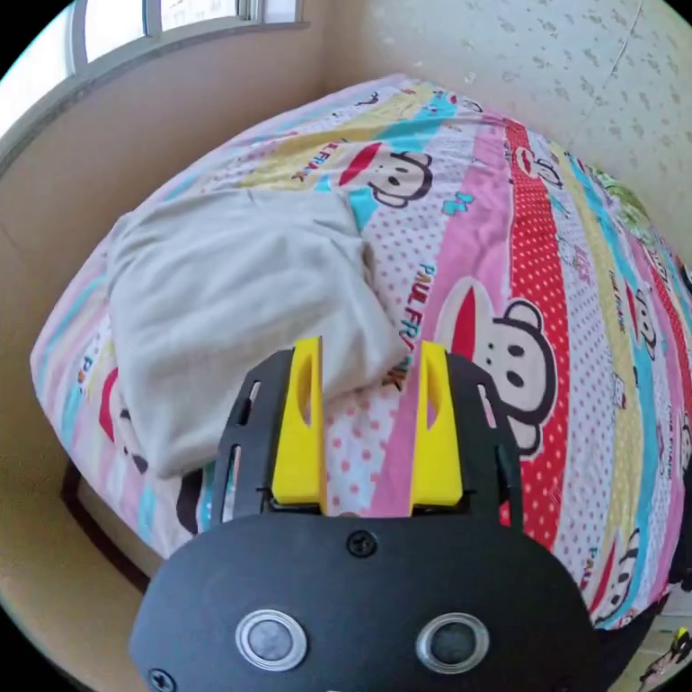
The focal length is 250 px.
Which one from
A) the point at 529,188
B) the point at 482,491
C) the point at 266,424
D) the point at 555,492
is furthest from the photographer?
the point at 529,188

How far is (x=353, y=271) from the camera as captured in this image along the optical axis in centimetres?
26.1

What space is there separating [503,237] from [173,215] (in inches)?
20.50

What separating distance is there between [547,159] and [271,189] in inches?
34.81

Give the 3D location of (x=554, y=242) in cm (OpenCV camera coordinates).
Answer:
(38.8, -20.0, 35.3)

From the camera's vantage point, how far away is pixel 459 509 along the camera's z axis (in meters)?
0.06

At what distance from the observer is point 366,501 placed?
0.20m

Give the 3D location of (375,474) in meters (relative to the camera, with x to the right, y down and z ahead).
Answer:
(0.024, 0.112, 0.205)

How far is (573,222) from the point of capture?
1.299 ft

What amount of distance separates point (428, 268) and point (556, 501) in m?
0.33

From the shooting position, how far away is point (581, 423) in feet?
0.75

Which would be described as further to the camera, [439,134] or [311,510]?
[439,134]

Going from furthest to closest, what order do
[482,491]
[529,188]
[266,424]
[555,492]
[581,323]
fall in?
[529,188] > [581,323] > [555,492] > [266,424] > [482,491]

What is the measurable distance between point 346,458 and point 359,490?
3.0 cm

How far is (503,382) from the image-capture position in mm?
248

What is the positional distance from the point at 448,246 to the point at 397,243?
74 millimetres

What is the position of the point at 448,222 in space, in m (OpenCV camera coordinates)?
(0.155, -0.191, 0.342)

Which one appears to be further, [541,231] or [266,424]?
[541,231]

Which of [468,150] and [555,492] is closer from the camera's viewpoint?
[555,492]

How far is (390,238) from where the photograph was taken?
0.32m

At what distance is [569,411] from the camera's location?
9.26 inches

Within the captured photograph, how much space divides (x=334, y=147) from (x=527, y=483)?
0.59m

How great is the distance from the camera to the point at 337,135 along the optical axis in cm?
40.2
